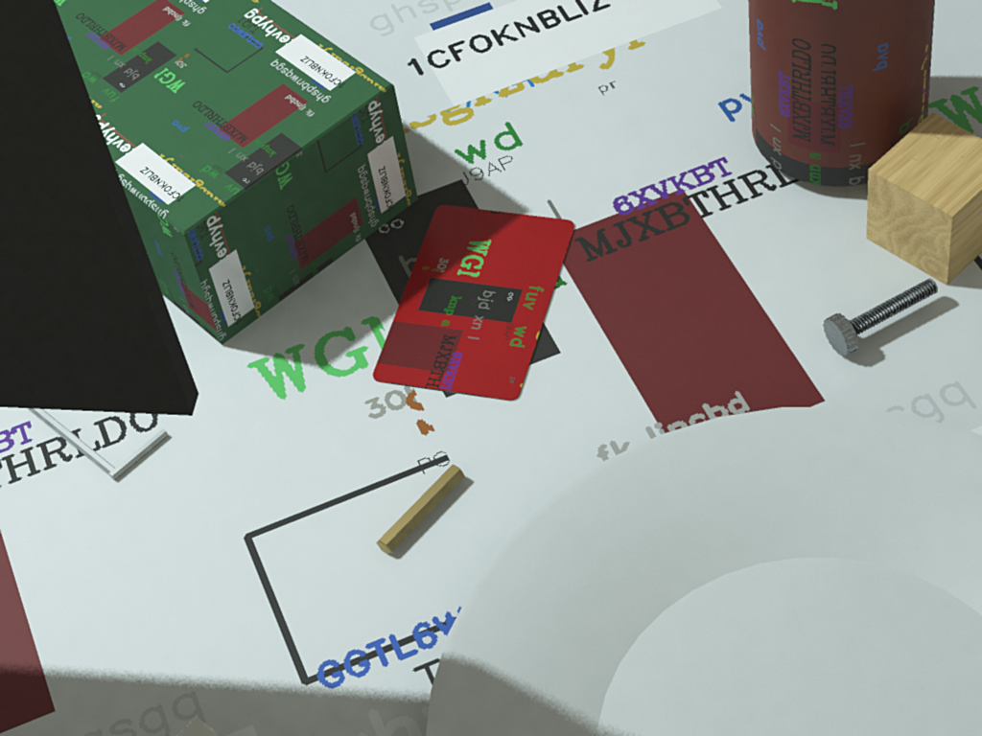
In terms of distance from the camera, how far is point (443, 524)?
689 millimetres

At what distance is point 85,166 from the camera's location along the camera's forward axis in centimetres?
50.7

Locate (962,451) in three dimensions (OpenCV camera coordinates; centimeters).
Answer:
(15.1, 2.7, 66.2)

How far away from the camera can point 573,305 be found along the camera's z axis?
742 mm

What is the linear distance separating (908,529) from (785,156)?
164 mm

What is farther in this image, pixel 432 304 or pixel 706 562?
pixel 432 304

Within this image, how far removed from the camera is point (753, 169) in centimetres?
77.4

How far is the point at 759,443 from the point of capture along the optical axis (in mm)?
675

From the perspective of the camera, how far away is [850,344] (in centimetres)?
70.5

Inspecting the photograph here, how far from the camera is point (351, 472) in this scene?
0.707 m

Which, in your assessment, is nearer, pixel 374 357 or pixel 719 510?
pixel 719 510

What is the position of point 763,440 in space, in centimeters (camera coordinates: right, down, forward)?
(8.9, 2.4, 67.5)

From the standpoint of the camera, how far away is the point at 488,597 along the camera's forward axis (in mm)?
648

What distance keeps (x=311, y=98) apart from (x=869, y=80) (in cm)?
19.6

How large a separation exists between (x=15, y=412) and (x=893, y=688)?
12.78 inches

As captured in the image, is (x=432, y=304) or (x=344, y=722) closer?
(x=344, y=722)

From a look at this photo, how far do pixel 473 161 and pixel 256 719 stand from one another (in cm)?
24.7
